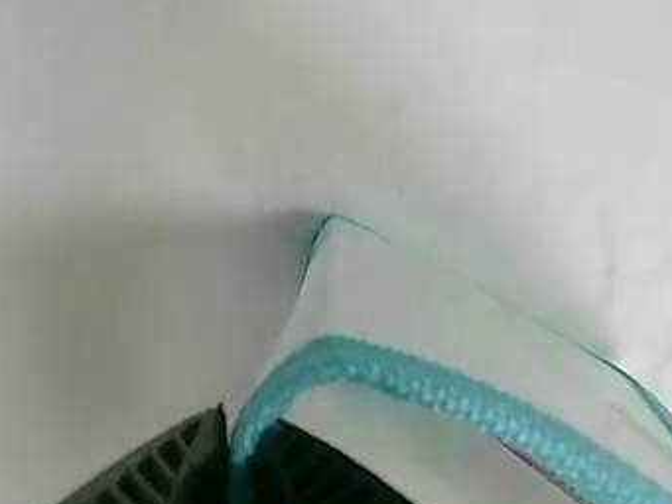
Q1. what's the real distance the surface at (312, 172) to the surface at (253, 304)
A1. 5.1 cm

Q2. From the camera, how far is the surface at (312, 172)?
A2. 31.1 cm

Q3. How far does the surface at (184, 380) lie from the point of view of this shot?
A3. 29.7 cm

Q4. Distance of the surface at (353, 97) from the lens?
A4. 31.7 cm

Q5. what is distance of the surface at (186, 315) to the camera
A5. 29.9 cm

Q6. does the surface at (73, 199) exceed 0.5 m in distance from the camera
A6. no

